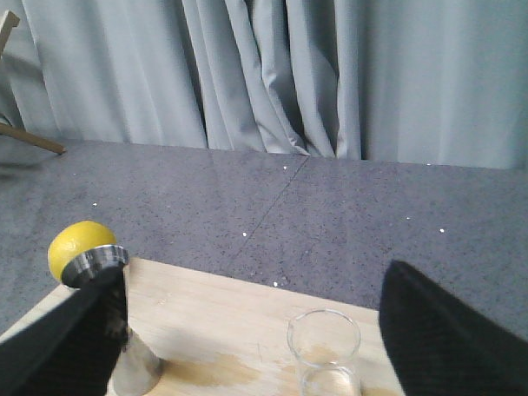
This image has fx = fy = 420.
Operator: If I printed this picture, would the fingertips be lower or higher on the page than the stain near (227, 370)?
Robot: Higher
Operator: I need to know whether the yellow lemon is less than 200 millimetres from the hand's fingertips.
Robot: No
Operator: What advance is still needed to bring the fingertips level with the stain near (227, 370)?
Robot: Around 170 millimetres
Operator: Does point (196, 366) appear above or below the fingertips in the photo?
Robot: Below
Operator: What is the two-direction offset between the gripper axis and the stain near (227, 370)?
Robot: Left: 24 millimetres and down: 195 millimetres
